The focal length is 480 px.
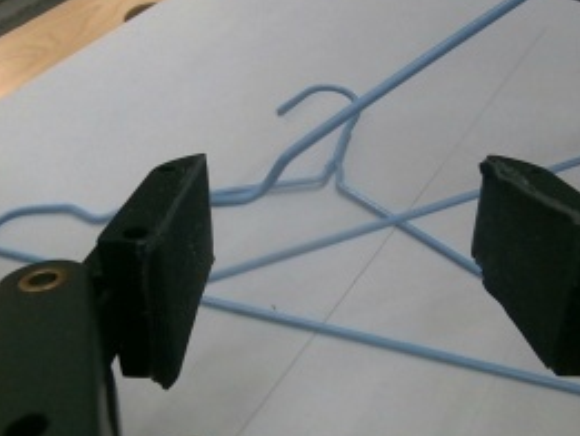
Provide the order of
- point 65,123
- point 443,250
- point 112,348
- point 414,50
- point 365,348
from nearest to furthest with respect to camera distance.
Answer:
point 112,348, point 365,348, point 443,250, point 65,123, point 414,50

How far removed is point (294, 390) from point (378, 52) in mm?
287

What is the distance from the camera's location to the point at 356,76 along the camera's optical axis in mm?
387

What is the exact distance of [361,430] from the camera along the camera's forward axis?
234 millimetres

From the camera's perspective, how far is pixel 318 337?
0.262m

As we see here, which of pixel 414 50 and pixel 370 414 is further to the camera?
pixel 414 50

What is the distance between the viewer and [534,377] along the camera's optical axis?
0.802ft

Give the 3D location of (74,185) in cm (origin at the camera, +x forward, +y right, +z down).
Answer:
(32.4, -14.1, -2.1)

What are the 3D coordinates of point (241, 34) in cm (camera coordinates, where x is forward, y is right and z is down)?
(42.0, -4.1, -15.7)

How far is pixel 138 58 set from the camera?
400mm

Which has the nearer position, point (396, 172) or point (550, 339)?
point (550, 339)

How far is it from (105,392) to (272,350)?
20.2cm

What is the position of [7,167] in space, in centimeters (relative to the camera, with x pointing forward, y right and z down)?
(33.4, -19.0, -3.3)

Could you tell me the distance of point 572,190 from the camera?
0.286 ft

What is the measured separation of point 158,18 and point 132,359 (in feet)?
1.343

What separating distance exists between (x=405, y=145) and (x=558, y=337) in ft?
0.902

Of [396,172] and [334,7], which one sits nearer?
[396,172]

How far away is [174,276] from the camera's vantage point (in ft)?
0.281

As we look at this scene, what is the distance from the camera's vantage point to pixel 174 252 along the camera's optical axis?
0.086 meters

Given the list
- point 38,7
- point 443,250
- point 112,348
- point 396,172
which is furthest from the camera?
point 38,7

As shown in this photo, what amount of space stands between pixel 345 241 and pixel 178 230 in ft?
0.708

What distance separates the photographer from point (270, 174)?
1.071 ft

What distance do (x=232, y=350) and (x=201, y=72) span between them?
232 millimetres
